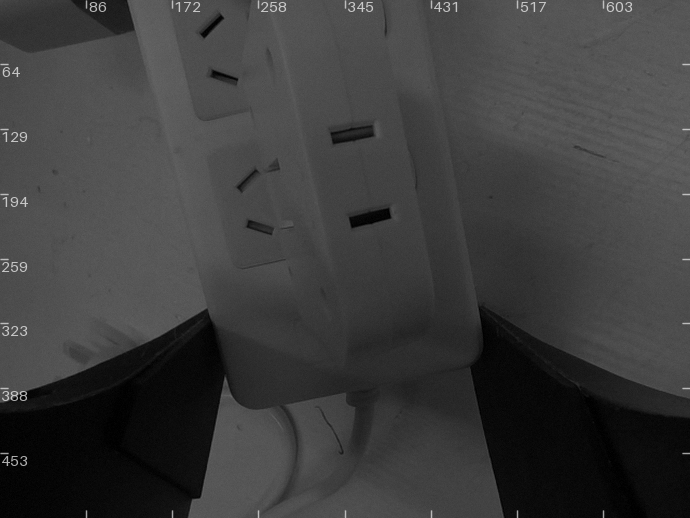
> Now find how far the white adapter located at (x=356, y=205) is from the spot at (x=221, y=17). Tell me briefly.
Around 75 mm.
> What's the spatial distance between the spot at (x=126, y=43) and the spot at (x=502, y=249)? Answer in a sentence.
I'd say 172 mm.
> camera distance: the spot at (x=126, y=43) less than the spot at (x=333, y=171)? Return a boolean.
false
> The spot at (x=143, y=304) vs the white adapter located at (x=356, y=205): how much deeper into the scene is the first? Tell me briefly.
Estimated 123 mm.
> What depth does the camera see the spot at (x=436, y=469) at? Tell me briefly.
170 mm or so.
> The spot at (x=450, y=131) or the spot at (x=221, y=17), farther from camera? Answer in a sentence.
The spot at (x=450, y=131) lies farther out.
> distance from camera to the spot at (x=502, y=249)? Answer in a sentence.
The spot at (x=502, y=249) sits about 143 mm away.
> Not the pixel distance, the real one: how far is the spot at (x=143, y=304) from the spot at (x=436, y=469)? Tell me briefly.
About 152 mm.
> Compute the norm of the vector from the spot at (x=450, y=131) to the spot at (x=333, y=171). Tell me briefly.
Just about 76 mm.
